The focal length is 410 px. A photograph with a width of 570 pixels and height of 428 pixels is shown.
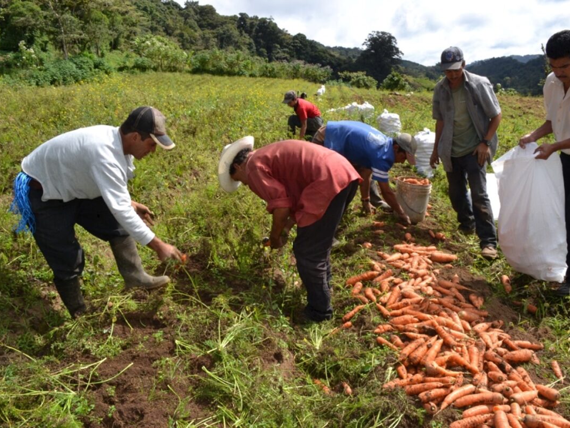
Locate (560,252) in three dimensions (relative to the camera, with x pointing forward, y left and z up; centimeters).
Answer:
(327, -225, -31)

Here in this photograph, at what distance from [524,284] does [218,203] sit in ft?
9.84

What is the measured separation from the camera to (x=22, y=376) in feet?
7.75

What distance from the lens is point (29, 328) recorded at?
302 centimetres

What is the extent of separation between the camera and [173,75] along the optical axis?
2372cm

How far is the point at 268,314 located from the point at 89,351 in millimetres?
1214

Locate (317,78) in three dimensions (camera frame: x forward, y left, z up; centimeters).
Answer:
(2875, -233, 962)

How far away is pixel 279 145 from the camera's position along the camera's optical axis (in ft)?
9.33

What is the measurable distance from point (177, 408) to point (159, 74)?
24.3 meters

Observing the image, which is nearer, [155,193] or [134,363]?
[134,363]

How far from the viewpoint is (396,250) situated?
4.12 metres

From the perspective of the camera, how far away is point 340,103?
48.3ft

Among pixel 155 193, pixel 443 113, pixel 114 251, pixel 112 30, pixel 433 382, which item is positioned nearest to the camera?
pixel 433 382

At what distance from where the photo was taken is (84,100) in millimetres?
8132

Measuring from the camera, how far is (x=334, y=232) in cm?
296

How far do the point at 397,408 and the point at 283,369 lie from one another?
74 cm

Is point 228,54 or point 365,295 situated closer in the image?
point 365,295

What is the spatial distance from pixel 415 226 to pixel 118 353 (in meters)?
3.41

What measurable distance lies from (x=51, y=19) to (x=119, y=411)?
1218 inches

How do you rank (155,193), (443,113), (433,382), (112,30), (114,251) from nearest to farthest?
(433,382)
(114,251)
(443,113)
(155,193)
(112,30)

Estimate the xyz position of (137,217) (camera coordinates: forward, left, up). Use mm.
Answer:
(2522, 910, -23)

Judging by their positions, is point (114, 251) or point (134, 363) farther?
point (114, 251)

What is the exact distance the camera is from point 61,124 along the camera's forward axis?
21.5 ft
